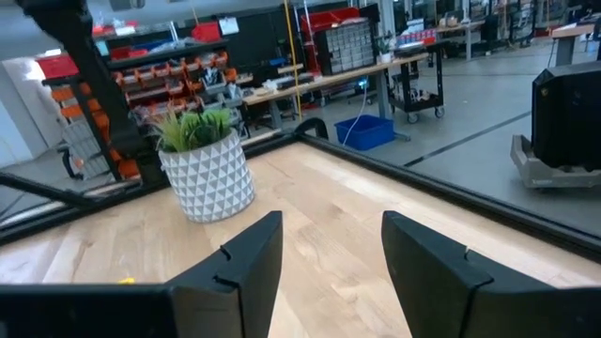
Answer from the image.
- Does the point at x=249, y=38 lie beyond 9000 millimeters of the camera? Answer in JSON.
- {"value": false}
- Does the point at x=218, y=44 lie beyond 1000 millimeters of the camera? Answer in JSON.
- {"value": true}
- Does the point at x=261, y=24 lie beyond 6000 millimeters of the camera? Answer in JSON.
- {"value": false}
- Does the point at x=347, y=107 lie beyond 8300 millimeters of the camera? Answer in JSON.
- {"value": false}
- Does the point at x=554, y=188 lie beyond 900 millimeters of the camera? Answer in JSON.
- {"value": true}
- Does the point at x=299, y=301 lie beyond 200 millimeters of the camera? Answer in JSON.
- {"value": true}
